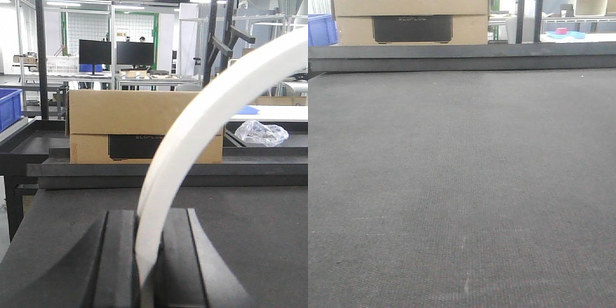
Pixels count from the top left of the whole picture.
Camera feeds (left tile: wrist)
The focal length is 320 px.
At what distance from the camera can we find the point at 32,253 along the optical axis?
0.65 meters

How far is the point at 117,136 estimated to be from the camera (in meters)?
0.93

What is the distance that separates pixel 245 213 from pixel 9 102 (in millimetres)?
1274

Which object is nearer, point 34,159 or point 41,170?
point 41,170

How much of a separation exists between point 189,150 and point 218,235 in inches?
27.44

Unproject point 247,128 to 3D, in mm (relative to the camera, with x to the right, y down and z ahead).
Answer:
(514, -141, 1767)

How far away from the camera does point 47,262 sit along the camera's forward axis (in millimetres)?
622

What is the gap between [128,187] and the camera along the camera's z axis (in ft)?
3.13

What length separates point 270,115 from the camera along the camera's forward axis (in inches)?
88.88

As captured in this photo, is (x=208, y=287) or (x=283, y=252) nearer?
(x=208, y=287)

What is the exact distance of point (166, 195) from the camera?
0.08m

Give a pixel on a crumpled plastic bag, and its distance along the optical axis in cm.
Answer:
(262, 133), 174.1 cm

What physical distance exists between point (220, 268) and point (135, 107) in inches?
33.52

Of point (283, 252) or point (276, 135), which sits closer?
point (283, 252)

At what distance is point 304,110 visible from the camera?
251.4cm

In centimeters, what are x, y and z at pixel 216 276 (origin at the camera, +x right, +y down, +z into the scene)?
(1.4, 2.8, 7.6)

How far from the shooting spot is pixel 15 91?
1.67 m

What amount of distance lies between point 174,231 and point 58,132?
1.72m
